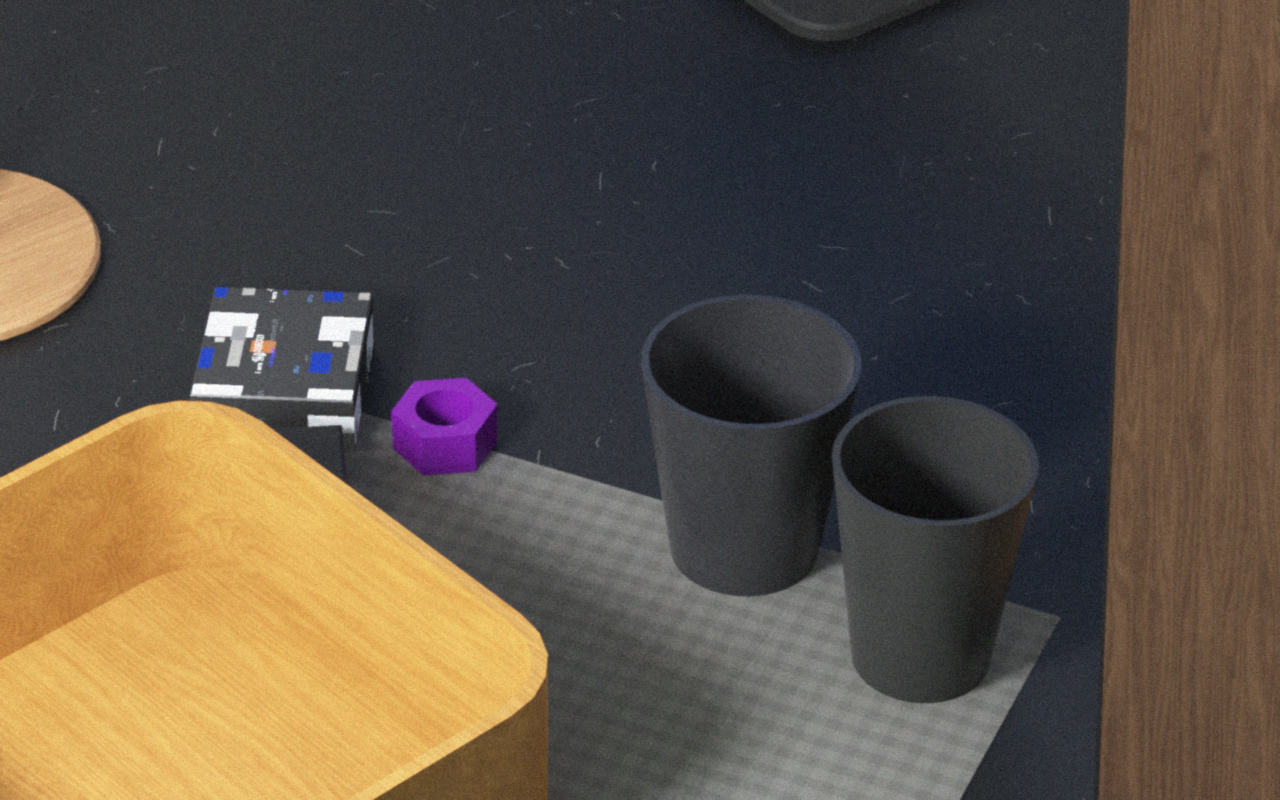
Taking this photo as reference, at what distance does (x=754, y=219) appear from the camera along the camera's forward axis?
1801 mm

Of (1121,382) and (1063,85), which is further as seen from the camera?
(1121,382)

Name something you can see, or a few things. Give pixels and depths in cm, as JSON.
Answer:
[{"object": "nut", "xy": [444, 426], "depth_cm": 164.5}]

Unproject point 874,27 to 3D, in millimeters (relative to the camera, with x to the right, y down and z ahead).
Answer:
(114, -181, 1924)

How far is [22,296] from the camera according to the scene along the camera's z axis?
173.5 centimetres

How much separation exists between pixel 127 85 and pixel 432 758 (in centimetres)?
58.6

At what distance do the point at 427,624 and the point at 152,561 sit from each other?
5.78 inches

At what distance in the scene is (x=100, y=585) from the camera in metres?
1.57

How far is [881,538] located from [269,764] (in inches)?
9.79

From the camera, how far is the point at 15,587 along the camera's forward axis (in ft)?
5.05

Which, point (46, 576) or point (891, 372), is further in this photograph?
point (891, 372)

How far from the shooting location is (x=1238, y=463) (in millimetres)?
2811

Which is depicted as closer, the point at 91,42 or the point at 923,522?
the point at 923,522

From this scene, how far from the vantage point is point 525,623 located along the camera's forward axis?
4.761 ft

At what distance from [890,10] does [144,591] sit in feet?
1.76

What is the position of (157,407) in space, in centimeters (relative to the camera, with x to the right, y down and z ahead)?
(-18.9, 0.3, 154.9)

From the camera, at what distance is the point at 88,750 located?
1514 mm

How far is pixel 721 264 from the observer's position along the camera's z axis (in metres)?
1.77
